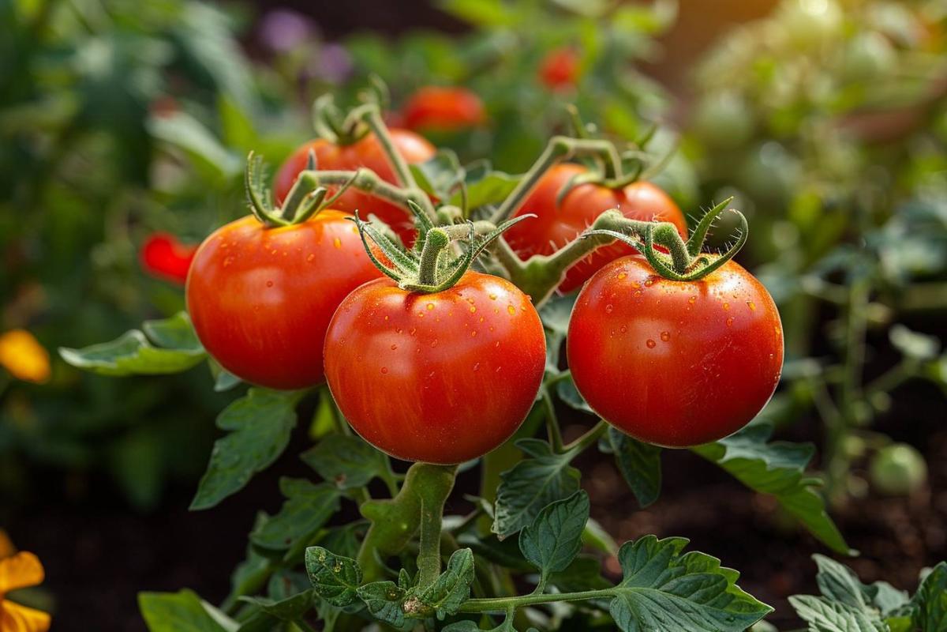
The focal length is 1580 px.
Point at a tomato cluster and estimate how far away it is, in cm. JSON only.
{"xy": [480, 319], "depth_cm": 49.4}
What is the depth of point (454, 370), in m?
0.494
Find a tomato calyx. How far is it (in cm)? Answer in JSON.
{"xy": [430, 250], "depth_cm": 49.2}
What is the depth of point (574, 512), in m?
0.525
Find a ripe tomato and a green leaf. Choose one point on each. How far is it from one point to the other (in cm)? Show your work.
Ripe tomato: at (436, 366), depth ≈ 49.3 cm
Green leaf: at (776, 476), depth ≈ 56.1 cm
Difference across the image ≈ 12.6 cm
Depth difference = 56.1 - 49.3 = 6.8 cm
Straight-line distance = √(difference across the image² + depth difference²) = √(12.6² + 6.8²) = 14.3 cm
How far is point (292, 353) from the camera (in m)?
0.542
